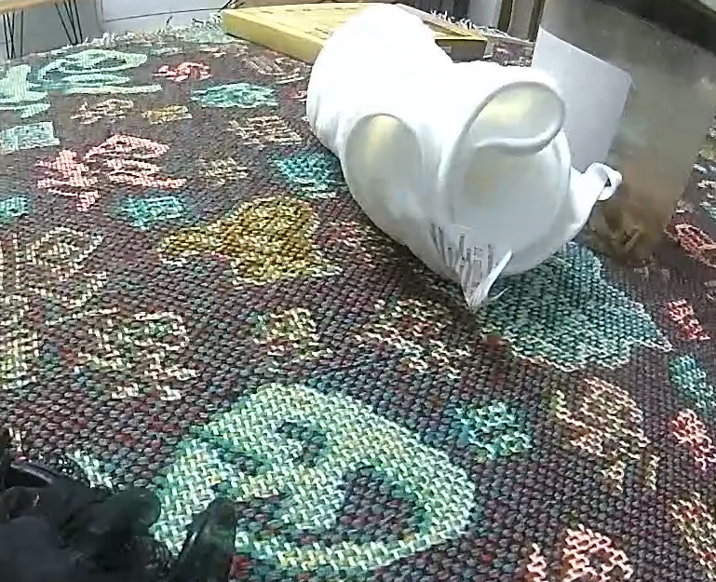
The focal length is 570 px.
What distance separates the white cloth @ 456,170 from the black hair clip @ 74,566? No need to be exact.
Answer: 5 inches or so.
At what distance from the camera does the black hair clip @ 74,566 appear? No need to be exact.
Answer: It's about 3 inches away.
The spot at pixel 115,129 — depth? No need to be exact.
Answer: 11 inches.
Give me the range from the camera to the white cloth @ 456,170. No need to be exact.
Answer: The white cloth @ 456,170 sits about 6 inches away.
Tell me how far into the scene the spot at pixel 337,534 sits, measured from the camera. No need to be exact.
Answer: 5 inches.
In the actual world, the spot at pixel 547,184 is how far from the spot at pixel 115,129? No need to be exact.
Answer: Close to 8 inches.
